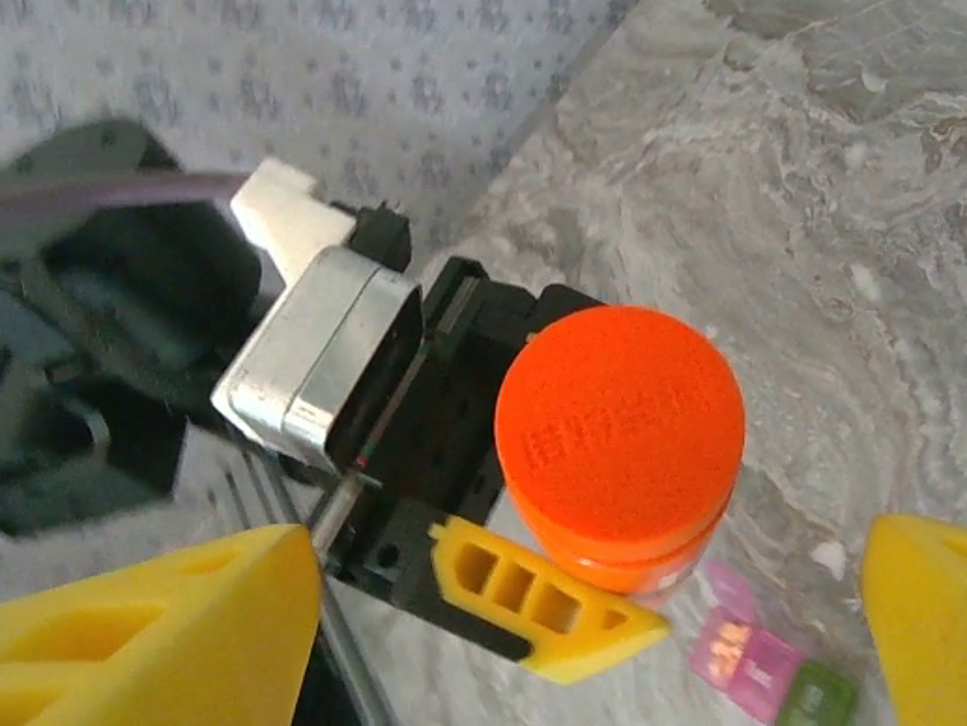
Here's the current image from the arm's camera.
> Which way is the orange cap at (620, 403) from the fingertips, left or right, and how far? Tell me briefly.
Something like 0.7 cm right.
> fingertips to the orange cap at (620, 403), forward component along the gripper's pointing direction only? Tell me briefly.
5.1 cm or so.
